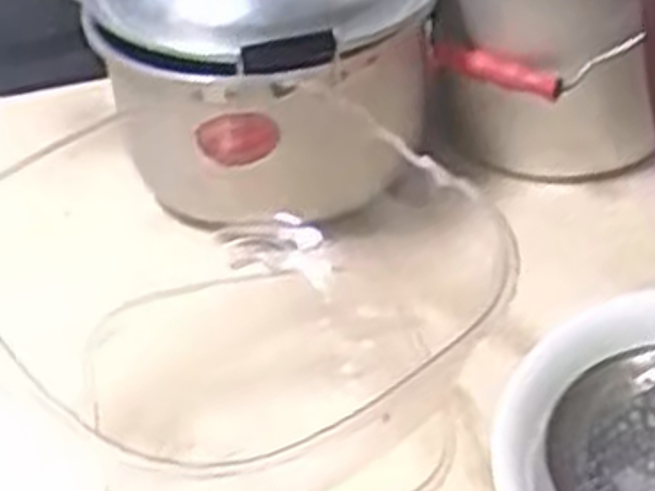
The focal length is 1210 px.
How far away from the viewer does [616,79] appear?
0.838 meters

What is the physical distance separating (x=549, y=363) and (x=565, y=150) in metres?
0.349

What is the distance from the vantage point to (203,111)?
2.505ft

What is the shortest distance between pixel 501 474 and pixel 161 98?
0.363 meters

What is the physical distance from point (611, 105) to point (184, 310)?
35.6cm

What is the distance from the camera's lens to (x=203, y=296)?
26.73 inches

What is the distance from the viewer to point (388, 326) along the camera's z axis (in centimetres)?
65.3

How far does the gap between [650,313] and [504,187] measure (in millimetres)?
333

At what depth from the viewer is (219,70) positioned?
0.734 m

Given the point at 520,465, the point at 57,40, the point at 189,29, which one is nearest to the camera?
the point at 520,465

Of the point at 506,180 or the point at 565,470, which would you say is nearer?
the point at 565,470

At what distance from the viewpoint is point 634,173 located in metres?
0.903

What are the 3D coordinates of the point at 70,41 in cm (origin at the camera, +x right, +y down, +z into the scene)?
(-27.1, -21.5, 126.8)

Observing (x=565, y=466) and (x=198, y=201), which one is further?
(x=198, y=201)

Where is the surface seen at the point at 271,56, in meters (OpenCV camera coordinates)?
(-0.034, -0.113, 0.724)

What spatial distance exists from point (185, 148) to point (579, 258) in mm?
297

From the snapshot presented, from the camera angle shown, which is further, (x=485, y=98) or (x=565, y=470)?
(x=485, y=98)

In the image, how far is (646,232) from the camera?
87.7 centimetres

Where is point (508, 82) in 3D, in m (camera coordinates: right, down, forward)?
(0.124, -0.111, 0.836)

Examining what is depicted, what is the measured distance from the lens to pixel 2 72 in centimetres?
132.8

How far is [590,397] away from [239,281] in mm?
225

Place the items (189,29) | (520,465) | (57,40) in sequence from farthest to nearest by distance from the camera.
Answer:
(57,40) → (189,29) → (520,465)

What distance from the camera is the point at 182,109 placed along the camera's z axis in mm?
768
